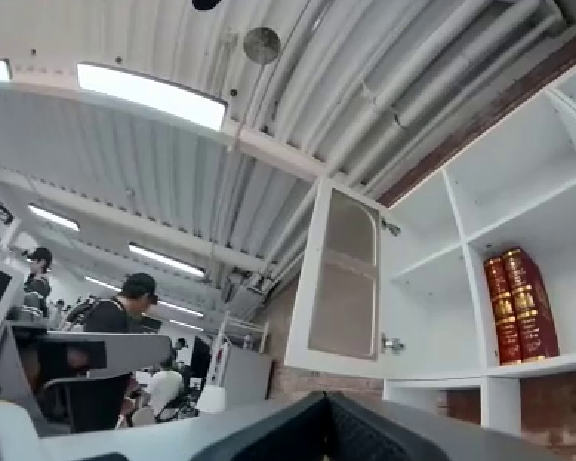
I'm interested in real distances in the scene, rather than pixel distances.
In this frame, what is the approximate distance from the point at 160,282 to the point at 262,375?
3601 millimetres

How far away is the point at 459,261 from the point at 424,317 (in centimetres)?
24.7

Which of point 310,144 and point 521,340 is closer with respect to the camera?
point 521,340

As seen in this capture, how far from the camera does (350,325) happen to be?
0.526m

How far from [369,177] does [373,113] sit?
511mm

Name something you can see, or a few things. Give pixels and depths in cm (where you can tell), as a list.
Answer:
- strip light (148, 97)
- cabinet door (347, 295): 57.3 cm
- small metal fitting (394, 344): 52.5 cm
- cap (142, 282): 116.2 cm

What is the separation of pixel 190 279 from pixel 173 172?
9.075ft

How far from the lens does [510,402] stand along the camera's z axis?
0.798 feet

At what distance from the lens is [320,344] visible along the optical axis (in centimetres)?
47.5

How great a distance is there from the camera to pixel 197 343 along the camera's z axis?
367.1cm

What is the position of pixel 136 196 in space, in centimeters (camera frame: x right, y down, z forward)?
(-200.4, -51.6, 283.1)

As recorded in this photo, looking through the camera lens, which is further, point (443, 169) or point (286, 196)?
point (286, 196)

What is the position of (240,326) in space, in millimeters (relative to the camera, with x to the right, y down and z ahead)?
(-693, 1308, 2917)

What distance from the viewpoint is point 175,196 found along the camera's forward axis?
2.700 m

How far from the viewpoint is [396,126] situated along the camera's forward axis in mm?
1142

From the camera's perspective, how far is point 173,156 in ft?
7.247

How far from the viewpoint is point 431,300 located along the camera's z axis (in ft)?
2.185

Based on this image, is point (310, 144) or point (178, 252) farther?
point (178, 252)
